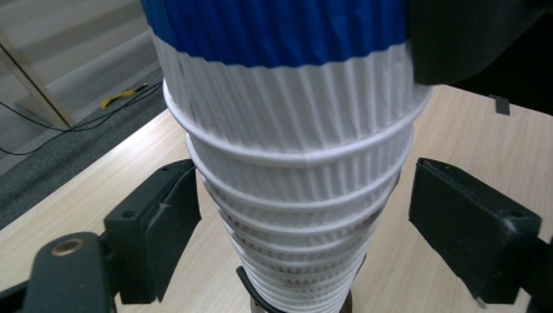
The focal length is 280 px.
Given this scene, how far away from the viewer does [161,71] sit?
178.7cm

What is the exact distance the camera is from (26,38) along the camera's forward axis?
1203 millimetres

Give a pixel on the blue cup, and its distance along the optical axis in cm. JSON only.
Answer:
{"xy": [281, 39], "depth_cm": 4.9}

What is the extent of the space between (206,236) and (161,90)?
59.31 inches

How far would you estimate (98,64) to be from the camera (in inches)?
60.54

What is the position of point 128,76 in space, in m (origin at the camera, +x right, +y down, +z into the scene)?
(-0.902, -0.490, 1.711)

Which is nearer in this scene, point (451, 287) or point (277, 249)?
point (277, 249)

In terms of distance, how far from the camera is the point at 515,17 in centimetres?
5.1

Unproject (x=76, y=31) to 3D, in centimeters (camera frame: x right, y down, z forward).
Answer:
(-96.5, -60.1, 134.9)

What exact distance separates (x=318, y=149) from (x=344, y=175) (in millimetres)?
14

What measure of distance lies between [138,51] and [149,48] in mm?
75

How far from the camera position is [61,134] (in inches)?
56.48

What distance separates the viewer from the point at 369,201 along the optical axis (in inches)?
3.09

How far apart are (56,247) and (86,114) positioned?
1794 mm

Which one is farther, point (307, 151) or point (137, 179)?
point (137, 179)

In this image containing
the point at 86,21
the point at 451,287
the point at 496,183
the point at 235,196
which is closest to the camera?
the point at 235,196

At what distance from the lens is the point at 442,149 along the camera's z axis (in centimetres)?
43.7

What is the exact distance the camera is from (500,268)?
63 millimetres
